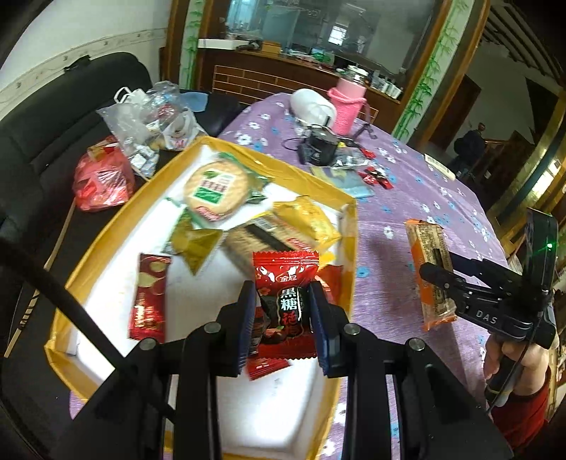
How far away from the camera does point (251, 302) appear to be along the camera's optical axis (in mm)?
101

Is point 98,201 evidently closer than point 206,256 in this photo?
No

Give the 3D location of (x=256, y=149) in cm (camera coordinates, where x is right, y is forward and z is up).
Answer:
(-4.0, 33.4, 13.6)

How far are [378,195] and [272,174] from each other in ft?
0.711

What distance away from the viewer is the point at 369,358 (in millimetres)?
60

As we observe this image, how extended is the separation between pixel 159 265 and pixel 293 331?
0.142 metres

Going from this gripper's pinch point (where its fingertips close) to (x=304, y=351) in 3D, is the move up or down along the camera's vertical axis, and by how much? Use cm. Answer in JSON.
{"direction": "down", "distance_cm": 2.7}

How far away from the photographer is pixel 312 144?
35.7 centimetres

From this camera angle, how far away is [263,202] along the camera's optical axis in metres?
0.277

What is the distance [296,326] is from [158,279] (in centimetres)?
13.5

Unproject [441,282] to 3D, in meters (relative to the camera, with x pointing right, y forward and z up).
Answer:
(0.152, 0.161, -0.046)

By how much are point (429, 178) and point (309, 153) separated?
40.3 centimetres

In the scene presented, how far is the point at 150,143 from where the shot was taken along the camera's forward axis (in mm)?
714

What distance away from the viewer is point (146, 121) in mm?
713

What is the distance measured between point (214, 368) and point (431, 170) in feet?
2.490

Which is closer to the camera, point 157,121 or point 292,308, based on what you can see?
point 292,308

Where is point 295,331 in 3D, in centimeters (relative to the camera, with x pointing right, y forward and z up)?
(0.8, 10.6, -5.1)

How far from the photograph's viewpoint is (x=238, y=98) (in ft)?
3.541

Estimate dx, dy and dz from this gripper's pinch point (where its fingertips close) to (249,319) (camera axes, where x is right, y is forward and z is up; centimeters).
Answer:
(-1.4, -3.9, -0.4)

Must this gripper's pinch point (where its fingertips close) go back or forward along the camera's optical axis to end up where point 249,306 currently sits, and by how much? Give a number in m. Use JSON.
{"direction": "back", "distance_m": 0.034}

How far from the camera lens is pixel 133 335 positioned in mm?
136

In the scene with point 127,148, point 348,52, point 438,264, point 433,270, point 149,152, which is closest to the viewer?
point 433,270

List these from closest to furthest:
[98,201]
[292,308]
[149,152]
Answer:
[292,308] < [98,201] < [149,152]

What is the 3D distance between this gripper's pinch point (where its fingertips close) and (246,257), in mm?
67

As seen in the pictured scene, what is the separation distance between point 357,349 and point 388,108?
131.4 centimetres

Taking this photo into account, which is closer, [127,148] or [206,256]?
[206,256]

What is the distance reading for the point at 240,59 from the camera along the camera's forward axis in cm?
89.1
